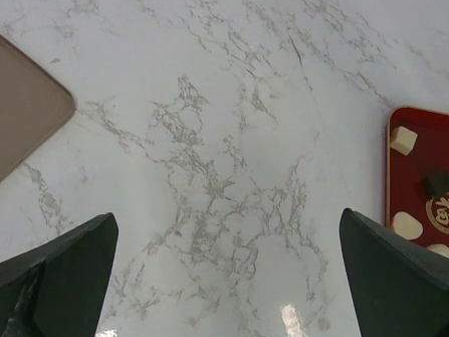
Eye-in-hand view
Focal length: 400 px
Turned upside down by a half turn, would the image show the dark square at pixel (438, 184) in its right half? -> No
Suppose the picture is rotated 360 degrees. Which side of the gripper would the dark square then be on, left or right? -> Right
